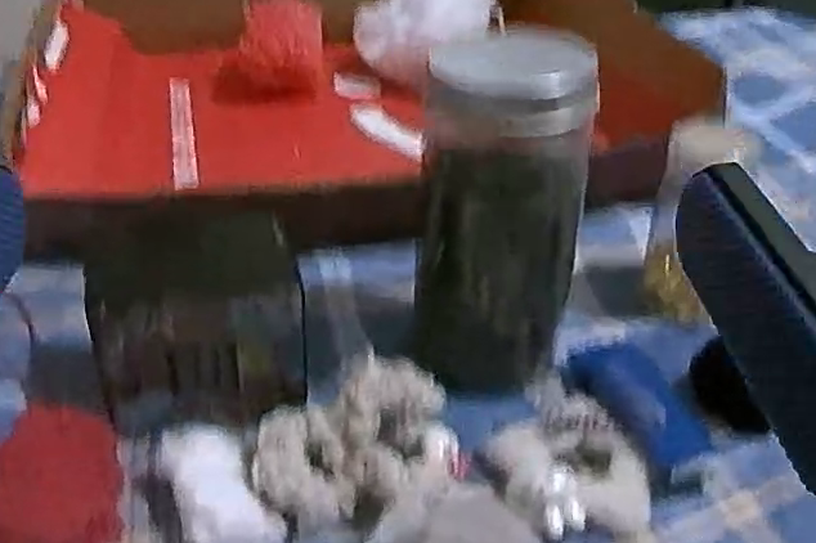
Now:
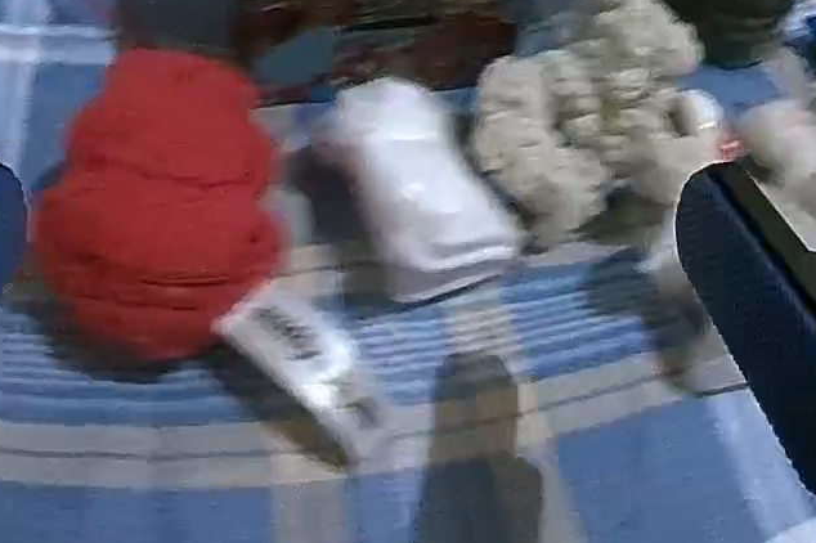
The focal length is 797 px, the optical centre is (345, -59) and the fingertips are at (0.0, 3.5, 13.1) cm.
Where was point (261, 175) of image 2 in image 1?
[112, 488]
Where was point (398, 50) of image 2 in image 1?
[213, 403]
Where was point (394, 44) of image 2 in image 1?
[209, 399]
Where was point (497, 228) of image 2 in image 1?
[264, 527]
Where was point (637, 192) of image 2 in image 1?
[375, 499]
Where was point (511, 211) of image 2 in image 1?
[278, 515]
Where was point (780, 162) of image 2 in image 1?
[509, 473]
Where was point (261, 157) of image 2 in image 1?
[113, 477]
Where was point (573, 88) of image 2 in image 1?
[322, 434]
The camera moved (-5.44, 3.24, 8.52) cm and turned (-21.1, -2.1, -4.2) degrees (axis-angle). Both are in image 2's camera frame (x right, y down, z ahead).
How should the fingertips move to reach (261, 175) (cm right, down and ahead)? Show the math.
Match in image 1: (112, 488)
Lens distortion: too large to triangulate
Estimated depth ≈ 14.5 cm
Right of the camera ≈ -1.6 cm
Down from the camera ≈ 4.4 cm
Offset = (right, down, depth) − fingertips = (-1.6, 4.4, 14.5) − (0.0, 3.5, 13.1) = (-1.6, 0.9, 1.4) cm
Between the fingers? maybe
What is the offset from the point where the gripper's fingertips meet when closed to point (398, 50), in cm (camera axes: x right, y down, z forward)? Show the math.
Match in image 1: (213, 403)
Lens distortion: too large to triangulate
Estimated depth ≈ 18.7 cm
Right of the camera = (x − centre x) × depth ÷ focal length = (398 − 345) × 18.7 ÷ 797 = 1.2 cm
Down from the camera = (y − centre y) × depth ÷ focal length = (50 − (-59)) × 18.7 ÷ 797 = 2.6 cm
Offset = (right, down, depth) − fingertips = (1.2, 2.6, 18.7) − (0.0, 3.5, 13.1) = (1.2, -0.9, 5.6) cm
Between the fingers? no
